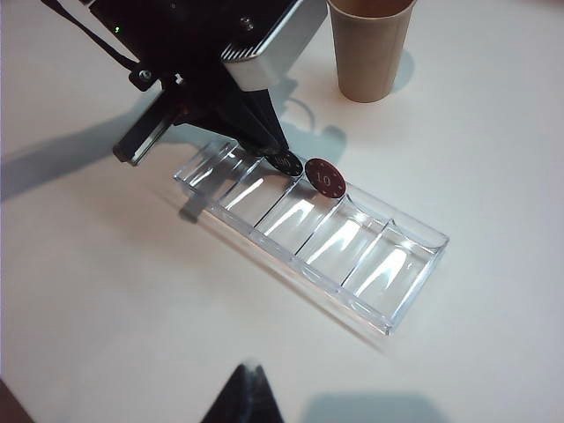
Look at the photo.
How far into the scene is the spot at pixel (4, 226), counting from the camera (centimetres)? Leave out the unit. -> 35.5
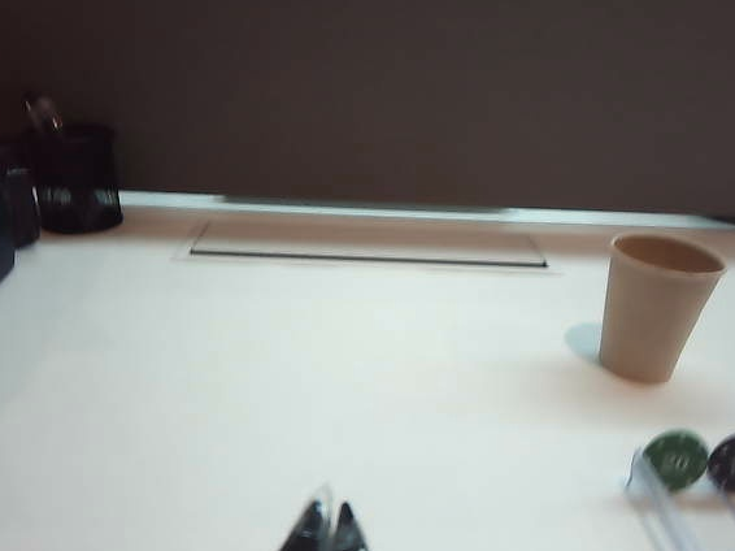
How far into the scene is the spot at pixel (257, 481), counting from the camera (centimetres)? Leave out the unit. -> 32.9
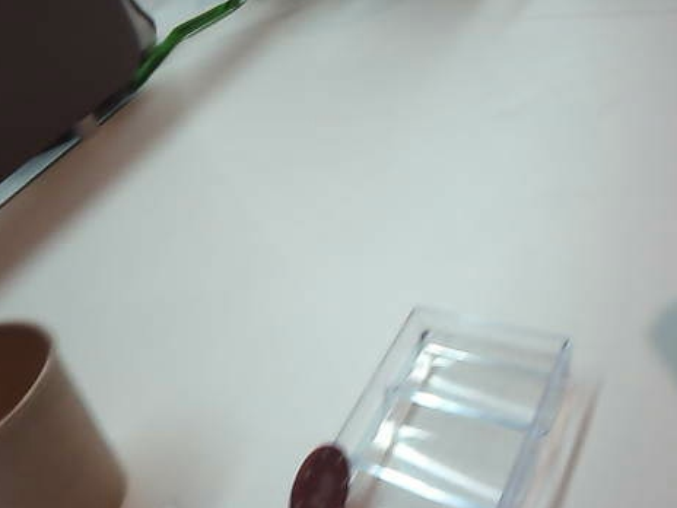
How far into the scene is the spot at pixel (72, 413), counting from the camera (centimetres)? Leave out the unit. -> 28.0
